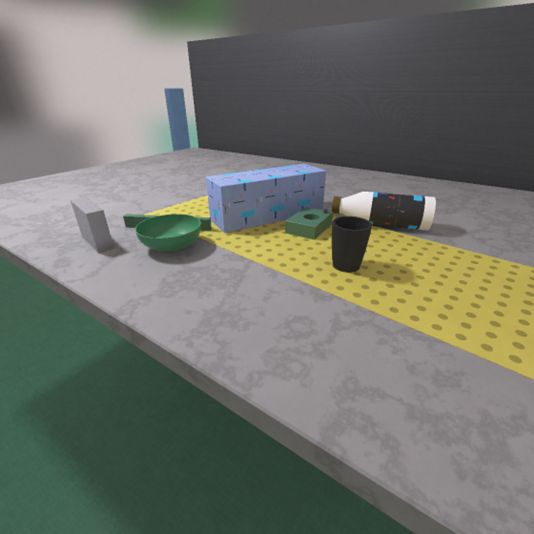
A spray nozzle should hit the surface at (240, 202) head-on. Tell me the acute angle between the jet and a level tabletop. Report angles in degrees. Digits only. 0
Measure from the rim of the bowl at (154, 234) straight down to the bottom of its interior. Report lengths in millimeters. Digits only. 27
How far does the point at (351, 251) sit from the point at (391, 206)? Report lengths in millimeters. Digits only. 170
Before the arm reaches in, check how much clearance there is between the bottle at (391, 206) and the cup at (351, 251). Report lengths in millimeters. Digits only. 114
